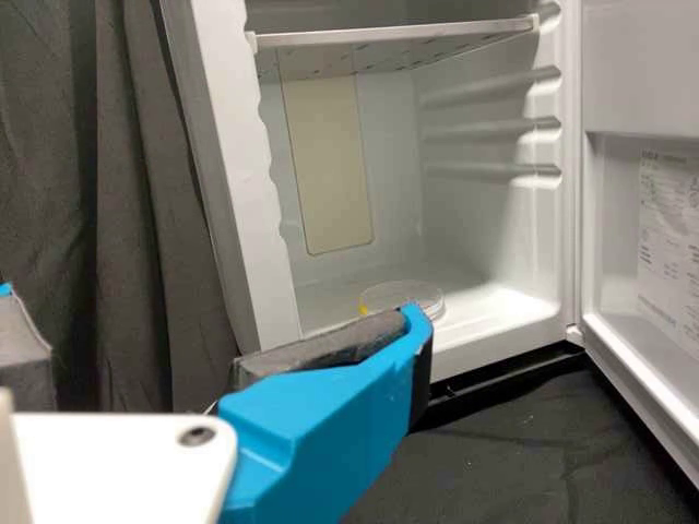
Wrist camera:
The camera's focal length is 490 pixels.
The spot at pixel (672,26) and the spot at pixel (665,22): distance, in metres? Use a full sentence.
The spot at pixel (665,22) lies at a distance from the spot at pixel (672,26) of about 0.008 metres.
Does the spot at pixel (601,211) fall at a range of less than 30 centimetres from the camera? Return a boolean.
false
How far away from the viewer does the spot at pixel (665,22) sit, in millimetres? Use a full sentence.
The spot at pixel (665,22) has a depth from the camera of 311 millimetres.
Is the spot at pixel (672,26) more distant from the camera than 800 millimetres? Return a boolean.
false
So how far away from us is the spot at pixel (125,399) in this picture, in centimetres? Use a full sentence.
In camera coordinates, the spot at pixel (125,399) has a depth of 68.1 centimetres.
